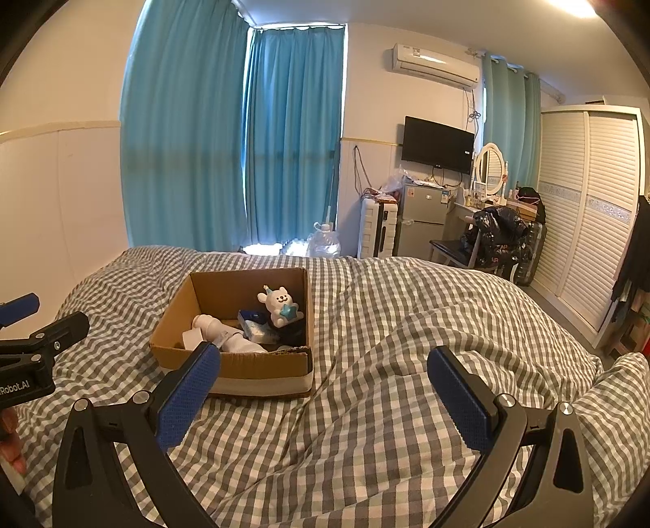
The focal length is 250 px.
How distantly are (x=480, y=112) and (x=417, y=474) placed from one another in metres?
2.912

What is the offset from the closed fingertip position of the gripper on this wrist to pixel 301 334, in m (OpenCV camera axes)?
(-0.038, 0.063, 0.268)

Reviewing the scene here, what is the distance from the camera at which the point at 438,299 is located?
0.419 m

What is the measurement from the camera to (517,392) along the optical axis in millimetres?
256

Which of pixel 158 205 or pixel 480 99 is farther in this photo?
pixel 480 99

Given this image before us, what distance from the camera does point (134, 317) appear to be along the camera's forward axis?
38.3 centimetres

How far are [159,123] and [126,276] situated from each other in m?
1.000

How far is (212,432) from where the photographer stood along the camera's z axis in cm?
25.1

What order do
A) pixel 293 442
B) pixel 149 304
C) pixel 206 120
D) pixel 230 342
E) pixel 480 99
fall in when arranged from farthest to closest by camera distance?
pixel 480 99
pixel 206 120
pixel 149 304
pixel 230 342
pixel 293 442

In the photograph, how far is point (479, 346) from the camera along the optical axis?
0.954ft

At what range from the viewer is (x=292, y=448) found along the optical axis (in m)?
0.243

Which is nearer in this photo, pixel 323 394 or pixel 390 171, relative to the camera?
pixel 323 394

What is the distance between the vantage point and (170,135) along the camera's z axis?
3.505 ft

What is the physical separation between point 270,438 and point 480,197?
2.527 metres

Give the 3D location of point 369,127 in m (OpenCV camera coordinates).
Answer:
(0.423, -1.357, 2.035)

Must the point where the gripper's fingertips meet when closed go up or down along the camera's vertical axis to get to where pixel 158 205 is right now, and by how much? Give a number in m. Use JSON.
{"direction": "up", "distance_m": 0.401}

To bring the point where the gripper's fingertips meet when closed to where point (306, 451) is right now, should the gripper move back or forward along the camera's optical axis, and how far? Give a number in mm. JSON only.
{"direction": "forward", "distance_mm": 100}

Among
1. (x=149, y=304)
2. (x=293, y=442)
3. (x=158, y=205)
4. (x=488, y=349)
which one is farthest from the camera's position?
(x=158, y=205)

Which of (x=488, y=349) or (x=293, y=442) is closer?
(x=293, y=442)

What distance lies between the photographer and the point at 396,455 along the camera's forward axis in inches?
6.46

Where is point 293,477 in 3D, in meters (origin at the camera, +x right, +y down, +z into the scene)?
(-0.029, 0.193, 0.178)

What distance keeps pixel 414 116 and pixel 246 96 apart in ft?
5.356

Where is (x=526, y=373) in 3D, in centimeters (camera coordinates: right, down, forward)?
(30.8, 15.3, 26.6)

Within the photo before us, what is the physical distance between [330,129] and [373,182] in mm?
665

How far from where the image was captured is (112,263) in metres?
0.613

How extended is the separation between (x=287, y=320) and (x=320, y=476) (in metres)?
0.248

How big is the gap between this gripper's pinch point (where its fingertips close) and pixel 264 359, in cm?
17.2
